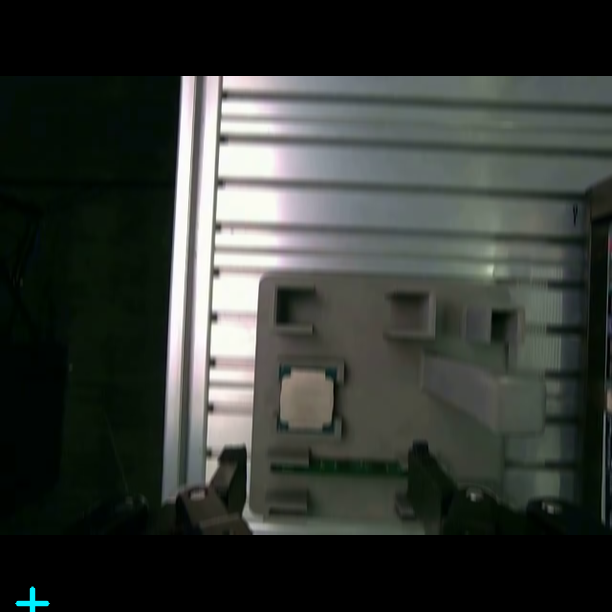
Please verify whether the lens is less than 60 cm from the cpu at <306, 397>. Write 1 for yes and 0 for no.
1
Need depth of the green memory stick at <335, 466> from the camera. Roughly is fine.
Roughly 31 cm.
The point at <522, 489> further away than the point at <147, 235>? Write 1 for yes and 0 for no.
0
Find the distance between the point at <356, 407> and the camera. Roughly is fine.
Roughly 33 cm.
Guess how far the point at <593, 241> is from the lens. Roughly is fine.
Roughly 32 cm.
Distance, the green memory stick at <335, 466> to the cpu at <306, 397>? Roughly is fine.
Roughly 6 cm.
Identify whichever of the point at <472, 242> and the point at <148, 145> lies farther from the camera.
The point at <148, 145>.
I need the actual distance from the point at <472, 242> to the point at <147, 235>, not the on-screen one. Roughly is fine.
Roughly 107 cm.
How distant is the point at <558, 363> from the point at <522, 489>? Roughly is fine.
Roughly 12 cm.
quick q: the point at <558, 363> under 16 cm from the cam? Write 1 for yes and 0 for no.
0
